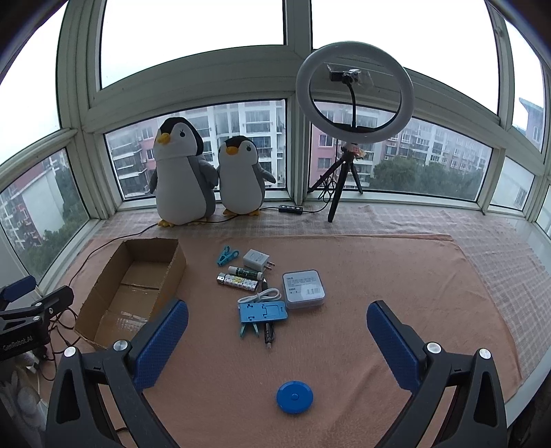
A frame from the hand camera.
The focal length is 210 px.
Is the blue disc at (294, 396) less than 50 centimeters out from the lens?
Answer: Yes
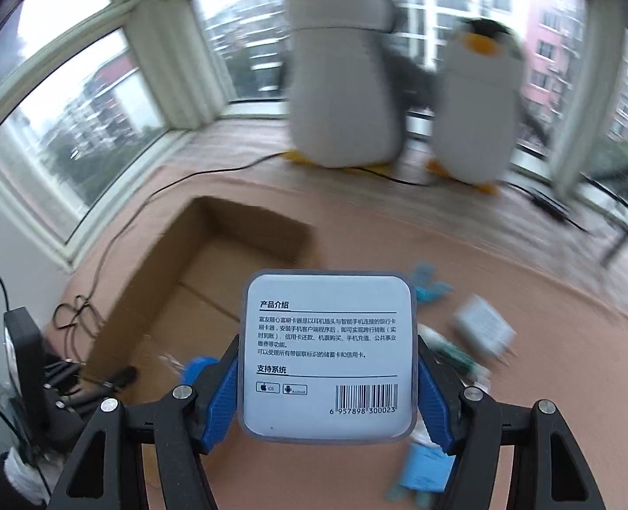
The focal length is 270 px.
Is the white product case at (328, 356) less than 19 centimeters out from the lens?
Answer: Yes
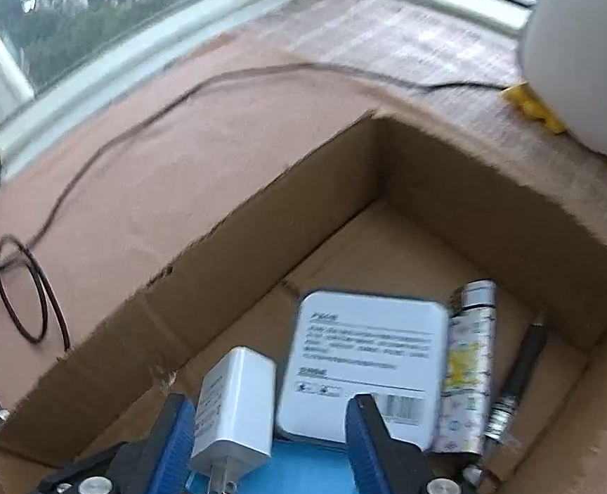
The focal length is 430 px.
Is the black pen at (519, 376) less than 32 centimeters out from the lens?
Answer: Yes
